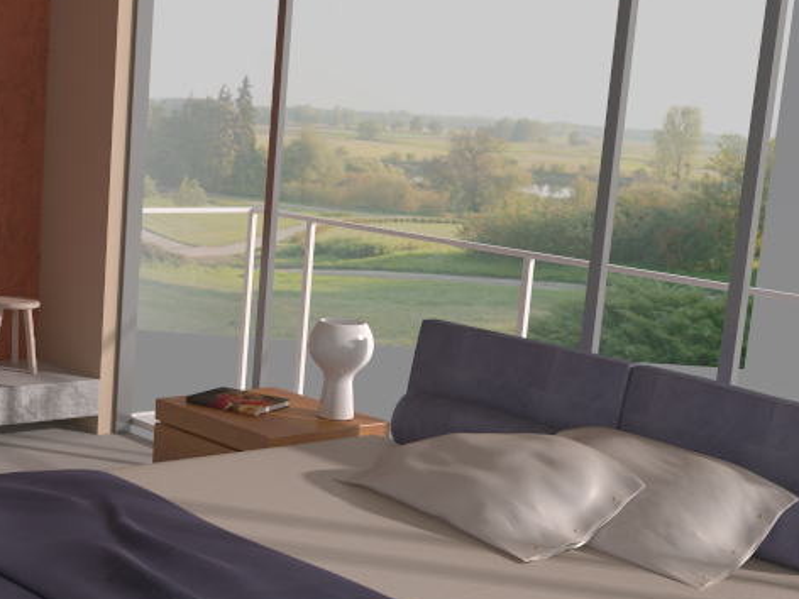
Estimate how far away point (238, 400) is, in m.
5.35
